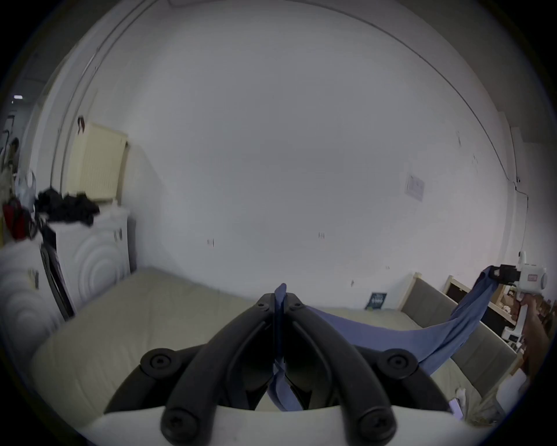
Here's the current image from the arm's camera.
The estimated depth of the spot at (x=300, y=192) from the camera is 36.9 inches.
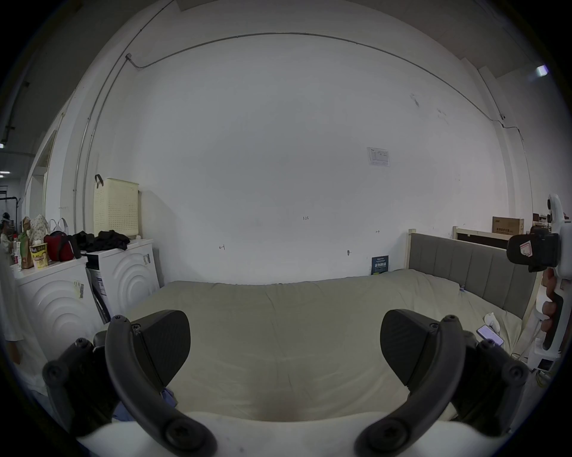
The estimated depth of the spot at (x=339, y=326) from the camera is 25.1 inches.
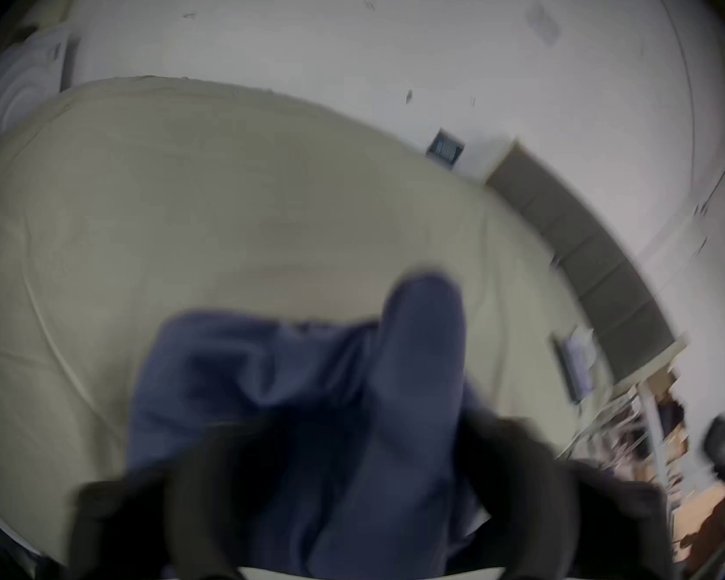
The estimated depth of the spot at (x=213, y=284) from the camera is 8.8 inches.
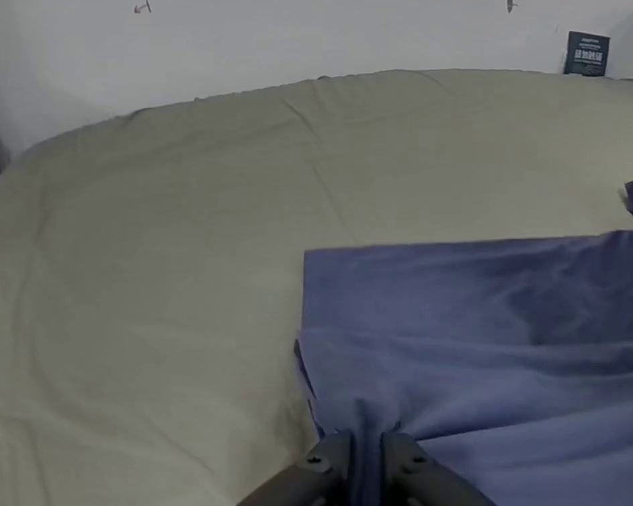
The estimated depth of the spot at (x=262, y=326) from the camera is 14.2 inches.
